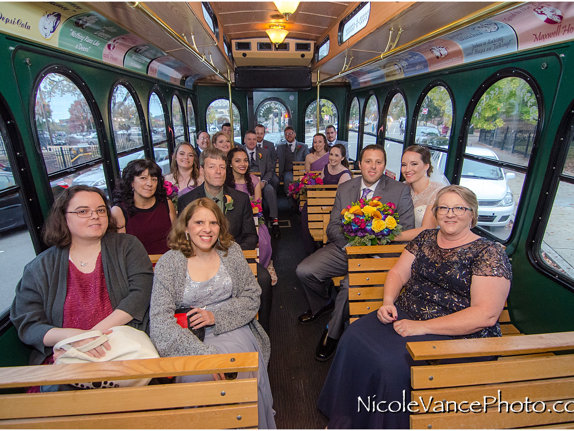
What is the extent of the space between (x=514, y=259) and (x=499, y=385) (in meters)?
2.12

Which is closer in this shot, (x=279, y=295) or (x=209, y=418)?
(x=209, y=418)

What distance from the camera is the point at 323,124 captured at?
11.2 m

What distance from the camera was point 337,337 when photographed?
2.91 m

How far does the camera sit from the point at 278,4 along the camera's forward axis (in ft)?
10.9

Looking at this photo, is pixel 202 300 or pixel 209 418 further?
pixel 202 300

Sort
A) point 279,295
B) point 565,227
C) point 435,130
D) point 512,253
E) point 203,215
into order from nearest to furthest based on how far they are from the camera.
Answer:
1. point 203,215
2. point 565,227
3. point 512,253
4. point 279,295
5. point 435,130

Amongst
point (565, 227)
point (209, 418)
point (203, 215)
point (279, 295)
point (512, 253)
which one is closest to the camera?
point (209, 418)

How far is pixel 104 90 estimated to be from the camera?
162 inches

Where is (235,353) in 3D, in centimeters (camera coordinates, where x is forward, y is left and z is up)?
(153, 26, -71)

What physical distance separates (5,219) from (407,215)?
11.6 ft

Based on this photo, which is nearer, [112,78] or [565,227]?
[565,227]

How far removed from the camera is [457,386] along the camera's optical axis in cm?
150

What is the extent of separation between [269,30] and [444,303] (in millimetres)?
4647

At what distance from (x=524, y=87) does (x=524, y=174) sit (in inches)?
37.3

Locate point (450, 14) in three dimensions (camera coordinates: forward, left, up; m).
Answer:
(2.59, -1.44, 1.77)

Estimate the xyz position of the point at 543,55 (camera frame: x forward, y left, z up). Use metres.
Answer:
(2.76, -2.42, 1.51)

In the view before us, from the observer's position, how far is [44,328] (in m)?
1.85

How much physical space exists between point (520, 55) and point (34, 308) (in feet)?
15.6

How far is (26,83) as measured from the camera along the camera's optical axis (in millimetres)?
2598

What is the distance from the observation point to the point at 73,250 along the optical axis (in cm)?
209

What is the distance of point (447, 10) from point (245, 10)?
10.4ft

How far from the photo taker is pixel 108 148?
4178mm
